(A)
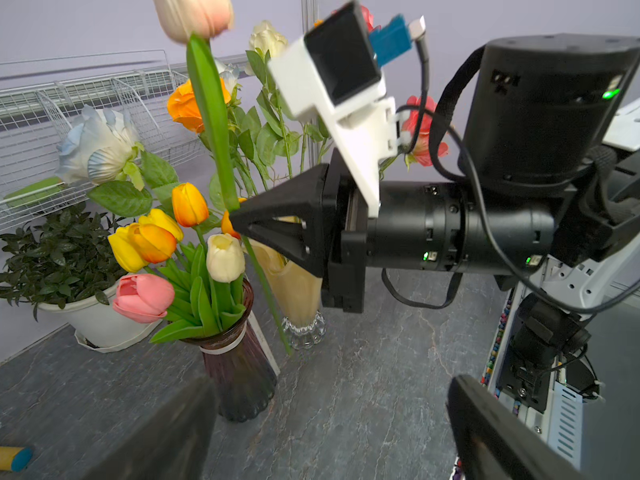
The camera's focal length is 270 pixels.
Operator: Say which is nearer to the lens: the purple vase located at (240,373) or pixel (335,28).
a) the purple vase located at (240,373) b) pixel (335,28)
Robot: b) pixel (335,28)
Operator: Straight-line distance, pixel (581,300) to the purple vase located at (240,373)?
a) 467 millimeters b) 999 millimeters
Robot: a) 467 millimeters
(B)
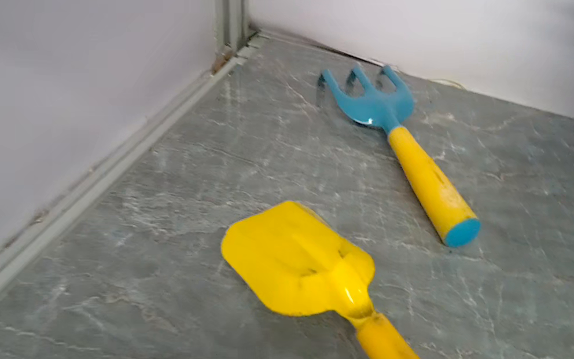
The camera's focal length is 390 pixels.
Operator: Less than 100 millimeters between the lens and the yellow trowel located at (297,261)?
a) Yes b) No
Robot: b) No
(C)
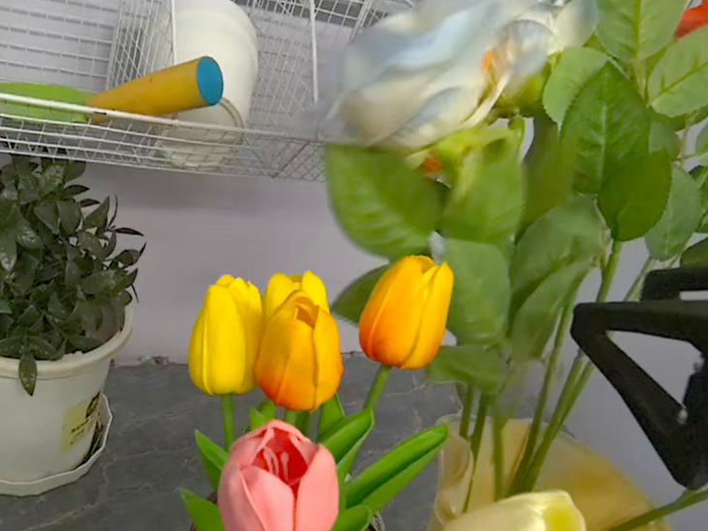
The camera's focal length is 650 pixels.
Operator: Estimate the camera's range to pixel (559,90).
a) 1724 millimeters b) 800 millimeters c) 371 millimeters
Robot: c) 371 millimeters
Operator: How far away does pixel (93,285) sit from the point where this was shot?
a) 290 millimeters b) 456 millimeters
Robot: b) 456 millimeters
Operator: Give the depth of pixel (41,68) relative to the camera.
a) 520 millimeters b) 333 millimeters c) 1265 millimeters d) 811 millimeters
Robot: a) 520 millimeters
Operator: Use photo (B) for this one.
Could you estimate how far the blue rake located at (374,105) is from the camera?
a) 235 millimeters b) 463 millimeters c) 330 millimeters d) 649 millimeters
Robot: c) 330 millimeters
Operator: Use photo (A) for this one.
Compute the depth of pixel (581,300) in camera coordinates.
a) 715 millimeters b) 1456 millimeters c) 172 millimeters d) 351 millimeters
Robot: d) 351 millimeters
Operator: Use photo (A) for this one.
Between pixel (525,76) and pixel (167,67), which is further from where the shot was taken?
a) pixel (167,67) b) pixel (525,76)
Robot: a) pixel (167,67)
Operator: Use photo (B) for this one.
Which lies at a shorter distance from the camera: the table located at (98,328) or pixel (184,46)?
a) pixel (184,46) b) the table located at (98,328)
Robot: b) the table located at (98,328)
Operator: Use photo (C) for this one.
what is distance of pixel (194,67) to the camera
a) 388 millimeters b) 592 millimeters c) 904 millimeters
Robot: a) 388 millimeters
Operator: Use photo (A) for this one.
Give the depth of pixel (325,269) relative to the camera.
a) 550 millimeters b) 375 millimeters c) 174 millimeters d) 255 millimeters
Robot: c) 174 millimeters
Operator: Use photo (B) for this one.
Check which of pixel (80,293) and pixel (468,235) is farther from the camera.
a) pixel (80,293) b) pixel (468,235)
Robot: b) pixel (468,235)
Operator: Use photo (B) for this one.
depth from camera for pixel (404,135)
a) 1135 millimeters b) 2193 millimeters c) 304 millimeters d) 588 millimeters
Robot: c) 304 millimeters
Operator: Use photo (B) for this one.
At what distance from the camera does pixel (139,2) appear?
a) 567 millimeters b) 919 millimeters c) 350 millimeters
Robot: c) 350 millimeters
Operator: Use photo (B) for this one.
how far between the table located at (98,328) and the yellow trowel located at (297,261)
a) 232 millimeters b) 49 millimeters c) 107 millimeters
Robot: c) 107 millimeters
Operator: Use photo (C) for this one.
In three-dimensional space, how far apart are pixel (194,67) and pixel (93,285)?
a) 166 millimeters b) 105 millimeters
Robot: a) 166 millimeters
